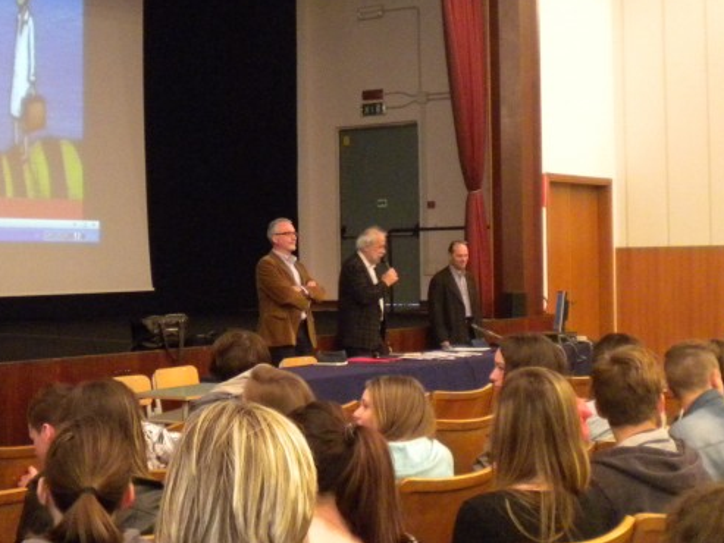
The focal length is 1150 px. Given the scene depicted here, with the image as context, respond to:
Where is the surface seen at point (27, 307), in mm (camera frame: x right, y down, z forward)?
(-2759, 296, 9369)

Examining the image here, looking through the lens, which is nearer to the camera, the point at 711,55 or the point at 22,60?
the point at 22,60

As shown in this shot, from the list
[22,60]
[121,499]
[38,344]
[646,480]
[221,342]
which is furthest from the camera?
[22,60]

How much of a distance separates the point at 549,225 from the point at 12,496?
7.74 metres

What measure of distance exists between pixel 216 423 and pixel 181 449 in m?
0.05

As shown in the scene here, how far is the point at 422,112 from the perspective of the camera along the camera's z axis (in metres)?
12.1

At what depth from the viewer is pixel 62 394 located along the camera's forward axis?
2782 millimetres

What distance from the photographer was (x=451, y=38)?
9458 mm

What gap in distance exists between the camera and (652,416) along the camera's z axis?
2919 millimetres

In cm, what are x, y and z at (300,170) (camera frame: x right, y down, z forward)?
(-69, -112, 1274)

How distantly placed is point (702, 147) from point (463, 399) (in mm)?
6337

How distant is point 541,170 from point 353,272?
3015 mm

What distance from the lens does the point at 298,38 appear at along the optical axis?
12.7 meters

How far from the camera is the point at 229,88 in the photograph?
468 inches

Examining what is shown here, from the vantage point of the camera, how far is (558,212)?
408 inches

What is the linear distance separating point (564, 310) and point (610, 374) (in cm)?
669

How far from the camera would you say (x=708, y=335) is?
35.4 feet

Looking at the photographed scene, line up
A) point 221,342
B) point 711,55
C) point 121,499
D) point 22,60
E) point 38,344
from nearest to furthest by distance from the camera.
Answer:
point 121,499, point 221,342, point 38,344, point 22,60, point 711,55

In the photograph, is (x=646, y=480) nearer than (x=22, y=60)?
Yes

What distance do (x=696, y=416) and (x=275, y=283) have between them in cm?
390

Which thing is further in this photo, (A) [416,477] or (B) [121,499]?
(A) [416,477]

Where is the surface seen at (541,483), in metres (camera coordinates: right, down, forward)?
(0.38, 0.45, 2.44)

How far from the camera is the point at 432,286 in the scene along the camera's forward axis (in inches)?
328
